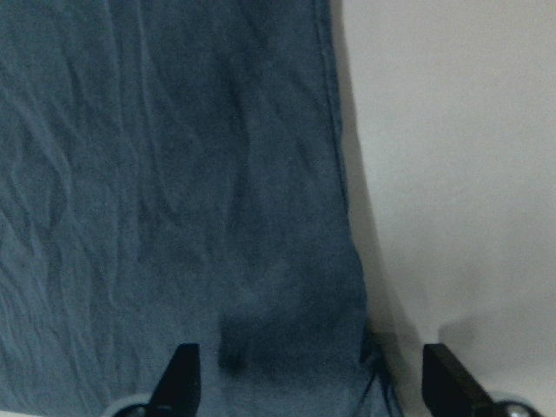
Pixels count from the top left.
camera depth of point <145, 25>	158 millimeters
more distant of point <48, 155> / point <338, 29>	point <48, 155>
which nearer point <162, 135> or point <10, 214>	point <162, 135>
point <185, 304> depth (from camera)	176 millimeters
